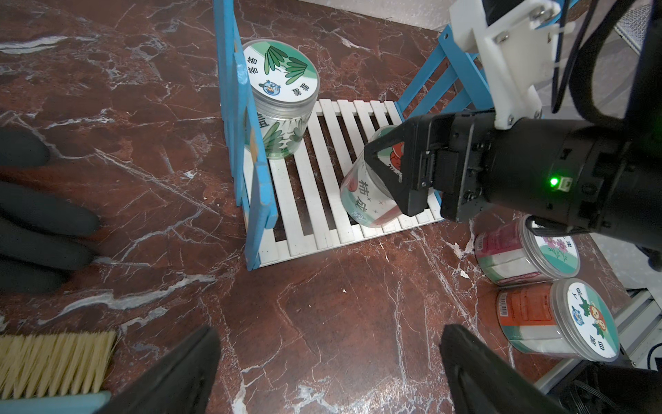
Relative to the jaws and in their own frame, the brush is 0.202 m left, 0.088 m down and 0.042 m forward.
